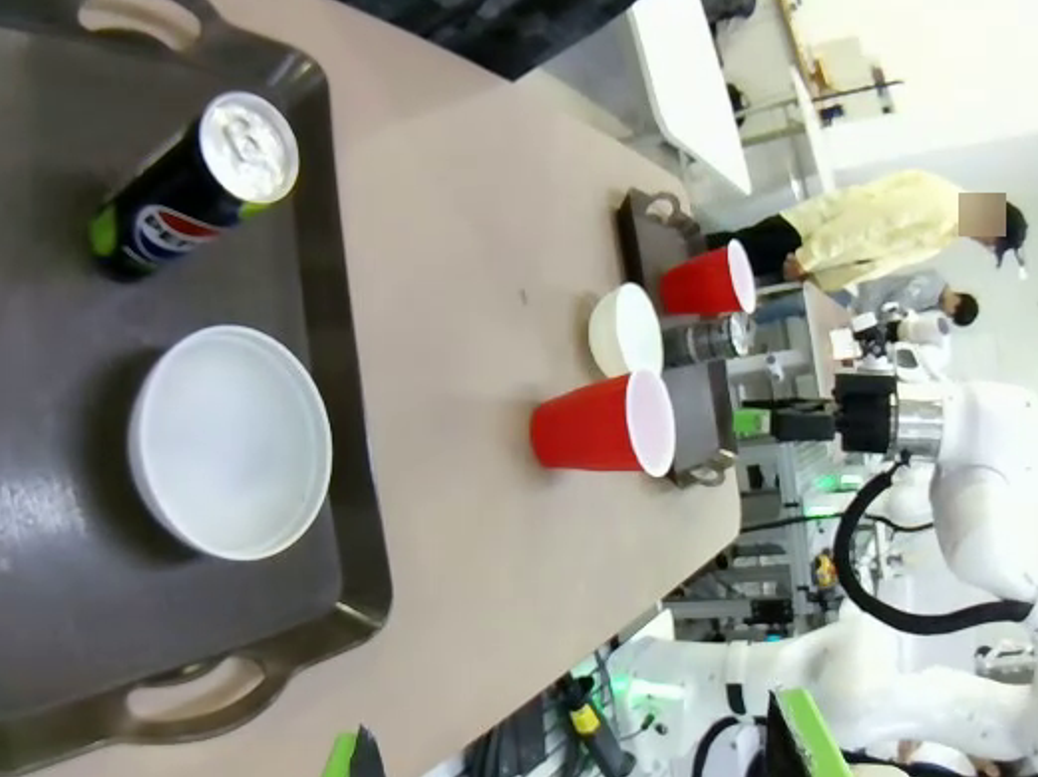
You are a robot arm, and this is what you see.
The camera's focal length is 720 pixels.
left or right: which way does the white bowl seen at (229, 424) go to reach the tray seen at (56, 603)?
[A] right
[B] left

B

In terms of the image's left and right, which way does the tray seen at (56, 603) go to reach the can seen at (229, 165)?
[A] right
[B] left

A

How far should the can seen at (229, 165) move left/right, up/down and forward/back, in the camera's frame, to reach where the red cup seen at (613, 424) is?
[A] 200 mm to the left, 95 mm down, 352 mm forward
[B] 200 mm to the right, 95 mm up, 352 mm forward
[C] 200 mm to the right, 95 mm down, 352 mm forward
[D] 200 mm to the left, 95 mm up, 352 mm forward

C

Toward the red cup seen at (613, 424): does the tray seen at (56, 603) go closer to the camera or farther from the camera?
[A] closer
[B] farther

B

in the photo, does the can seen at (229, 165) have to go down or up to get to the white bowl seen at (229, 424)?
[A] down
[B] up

A

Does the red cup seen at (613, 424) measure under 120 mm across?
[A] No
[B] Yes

B

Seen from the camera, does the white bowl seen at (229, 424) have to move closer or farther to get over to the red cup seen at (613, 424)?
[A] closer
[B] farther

B

